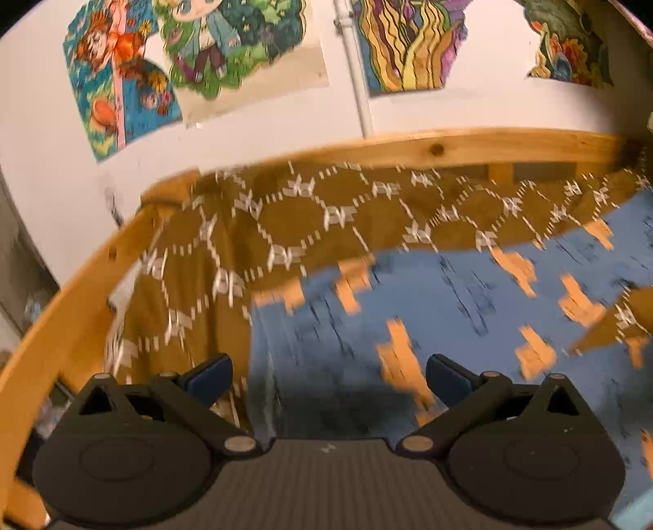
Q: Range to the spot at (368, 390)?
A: about 22.8 cm
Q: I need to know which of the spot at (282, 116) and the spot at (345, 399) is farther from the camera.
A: the spot at (282, 116)
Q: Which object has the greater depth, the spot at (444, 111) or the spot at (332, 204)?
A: the spot at (444, 111)
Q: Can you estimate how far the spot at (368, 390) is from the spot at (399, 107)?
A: about 41.5 cm
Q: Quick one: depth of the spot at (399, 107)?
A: about 41.2 cm
